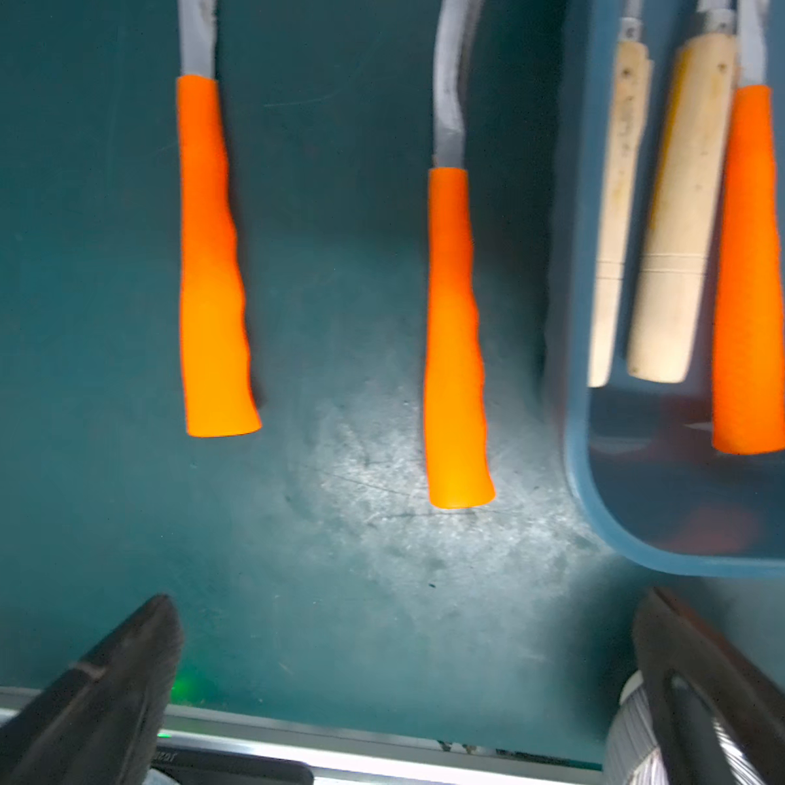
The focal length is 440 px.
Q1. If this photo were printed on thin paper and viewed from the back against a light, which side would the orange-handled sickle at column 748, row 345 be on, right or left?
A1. left

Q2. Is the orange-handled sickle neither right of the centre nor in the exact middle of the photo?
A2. no

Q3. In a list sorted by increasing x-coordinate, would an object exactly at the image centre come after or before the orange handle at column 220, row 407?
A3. after

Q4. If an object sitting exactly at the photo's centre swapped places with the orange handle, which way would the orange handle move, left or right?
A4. right

